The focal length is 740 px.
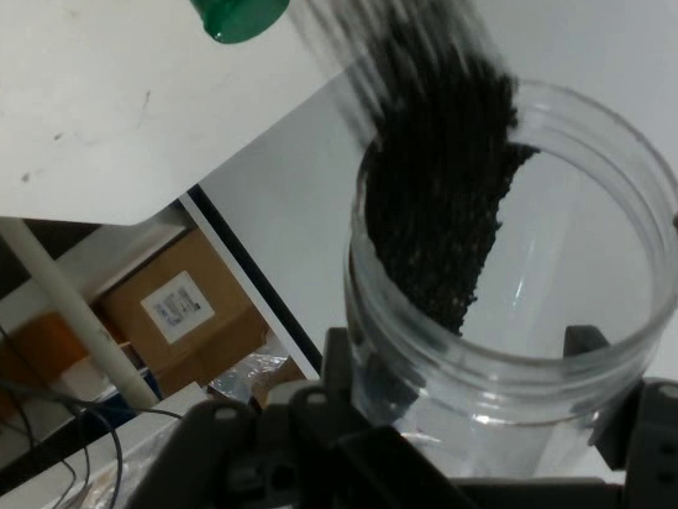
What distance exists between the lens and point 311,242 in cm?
102.7

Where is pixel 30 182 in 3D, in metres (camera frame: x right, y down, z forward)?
(-0.225, -0.053, 0.554)

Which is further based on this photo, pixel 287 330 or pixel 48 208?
pixel 287 330

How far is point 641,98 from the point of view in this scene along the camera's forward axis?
84.8cm

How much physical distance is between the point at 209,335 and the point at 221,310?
5.2 centimetres

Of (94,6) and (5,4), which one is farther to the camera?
(94,6)

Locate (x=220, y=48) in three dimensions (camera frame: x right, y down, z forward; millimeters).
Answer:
(-87, -152, 557)

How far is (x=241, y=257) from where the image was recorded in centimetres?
100.2

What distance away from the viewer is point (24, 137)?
1.604 feet

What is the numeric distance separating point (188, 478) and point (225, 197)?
0.943m

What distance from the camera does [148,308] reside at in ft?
4.525

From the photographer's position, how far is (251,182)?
3.387ft

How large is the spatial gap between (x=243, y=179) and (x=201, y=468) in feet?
3.052

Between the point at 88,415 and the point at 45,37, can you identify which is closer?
the point at 45,37

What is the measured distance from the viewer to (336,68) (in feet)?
2.546

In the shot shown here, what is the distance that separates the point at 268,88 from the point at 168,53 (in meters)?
0.193

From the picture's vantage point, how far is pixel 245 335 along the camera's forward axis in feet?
4.494

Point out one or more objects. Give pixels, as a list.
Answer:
- jar (532,307)
- dark grains (442,197)
